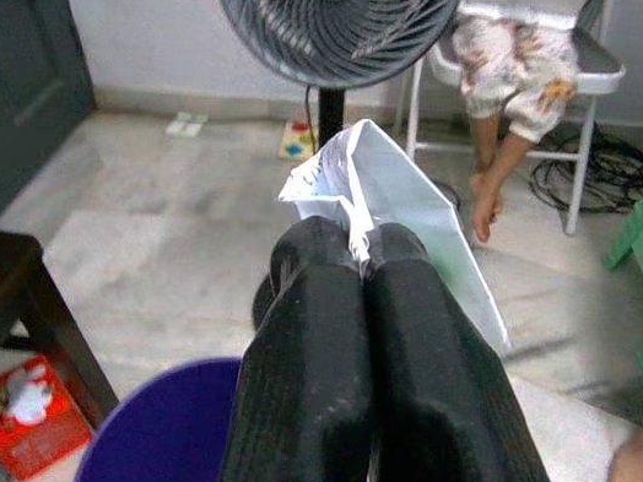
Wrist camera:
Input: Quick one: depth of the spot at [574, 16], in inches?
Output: 37.0 in.
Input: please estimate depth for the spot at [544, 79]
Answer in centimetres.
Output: 91.8 cm.
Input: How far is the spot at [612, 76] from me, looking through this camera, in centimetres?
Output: 95.6 cm.
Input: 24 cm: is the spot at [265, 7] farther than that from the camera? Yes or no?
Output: Yes.
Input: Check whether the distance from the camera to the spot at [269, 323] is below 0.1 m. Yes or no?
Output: Yes.
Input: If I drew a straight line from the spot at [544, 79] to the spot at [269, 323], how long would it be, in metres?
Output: 0.997 m.
